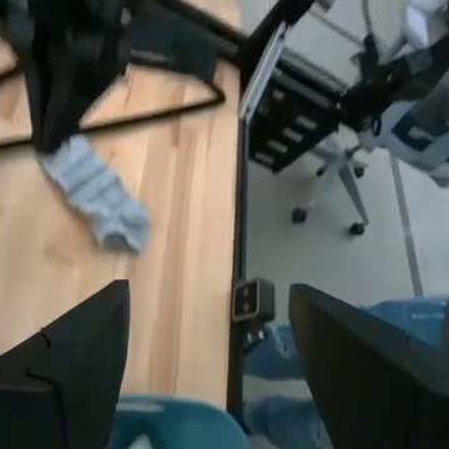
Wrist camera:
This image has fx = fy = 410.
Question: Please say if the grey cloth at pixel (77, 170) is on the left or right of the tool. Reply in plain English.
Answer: Left, no doubt.

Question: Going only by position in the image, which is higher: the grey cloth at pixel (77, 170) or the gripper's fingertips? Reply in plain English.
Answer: The grey cloth at pixel (77, 170) is higher in the image.

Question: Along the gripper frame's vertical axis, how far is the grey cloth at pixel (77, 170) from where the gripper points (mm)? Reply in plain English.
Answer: Go 38 millimeters down.

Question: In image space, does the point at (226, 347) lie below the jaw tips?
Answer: Yes.

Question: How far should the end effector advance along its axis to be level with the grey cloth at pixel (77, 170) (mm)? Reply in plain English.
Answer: The grey cloth at pixel (77, 170): 359 millimeters.

